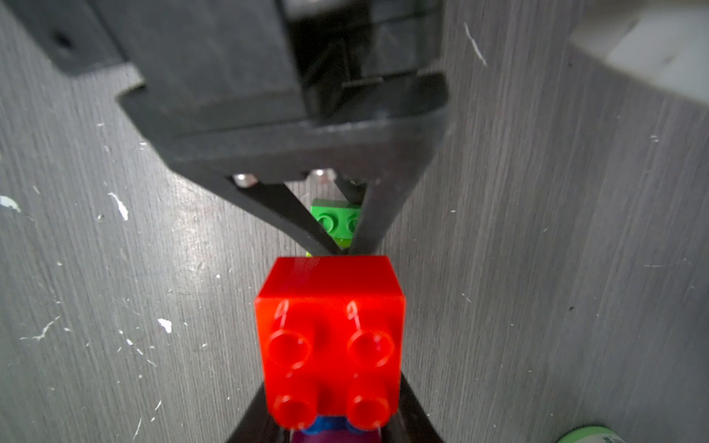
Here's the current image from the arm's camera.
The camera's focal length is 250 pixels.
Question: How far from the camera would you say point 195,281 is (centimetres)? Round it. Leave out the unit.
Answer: 16

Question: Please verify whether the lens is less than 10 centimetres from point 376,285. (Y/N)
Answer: Y

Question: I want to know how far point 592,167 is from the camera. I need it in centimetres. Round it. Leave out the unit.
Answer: 15

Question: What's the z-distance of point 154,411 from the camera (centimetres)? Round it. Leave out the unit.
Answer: 18

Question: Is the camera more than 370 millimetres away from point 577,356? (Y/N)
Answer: N

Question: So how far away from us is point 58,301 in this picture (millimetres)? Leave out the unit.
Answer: 157

